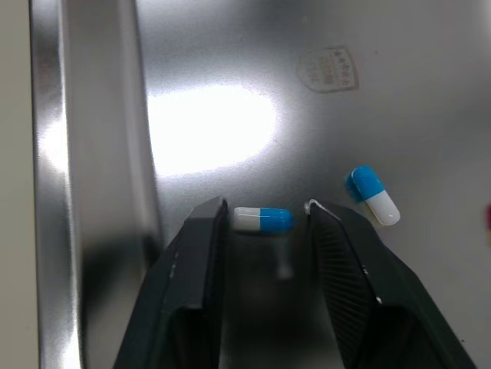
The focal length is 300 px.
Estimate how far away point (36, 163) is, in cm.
7.9
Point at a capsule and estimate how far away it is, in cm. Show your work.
Location: (249, 219)
Endpoints: (233, 219), (292, 221)
Size in the image = √((292 − 233)² + (221 − 219)²) = 59 px
Real size ≈ 2.0 cm
Distance = focal length × real size / size in the image = 300 × 2.0 / 59 = 10.2 cm
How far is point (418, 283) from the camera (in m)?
0.062
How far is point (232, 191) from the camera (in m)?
0.104
